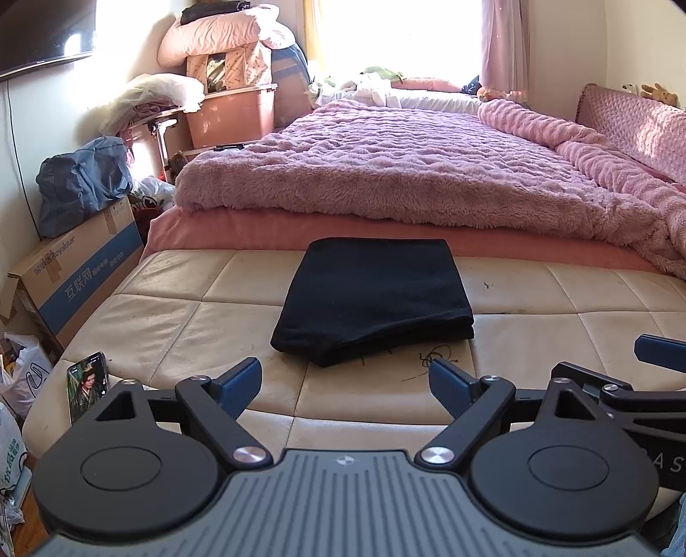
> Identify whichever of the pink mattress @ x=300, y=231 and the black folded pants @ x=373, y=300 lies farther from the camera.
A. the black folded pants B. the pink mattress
B
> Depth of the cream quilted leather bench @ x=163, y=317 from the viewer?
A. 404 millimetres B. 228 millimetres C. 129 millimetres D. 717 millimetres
A
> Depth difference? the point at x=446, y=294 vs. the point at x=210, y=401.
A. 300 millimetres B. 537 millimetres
A
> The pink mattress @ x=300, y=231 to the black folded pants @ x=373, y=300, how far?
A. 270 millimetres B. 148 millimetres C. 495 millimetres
A
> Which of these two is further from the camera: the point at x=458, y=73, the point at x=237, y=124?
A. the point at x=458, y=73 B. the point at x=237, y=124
A
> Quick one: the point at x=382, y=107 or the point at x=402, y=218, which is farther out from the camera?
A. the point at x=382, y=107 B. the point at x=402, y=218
A
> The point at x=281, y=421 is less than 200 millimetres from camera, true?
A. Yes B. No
B
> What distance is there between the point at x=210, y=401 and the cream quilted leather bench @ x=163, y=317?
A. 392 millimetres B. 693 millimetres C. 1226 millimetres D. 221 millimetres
A
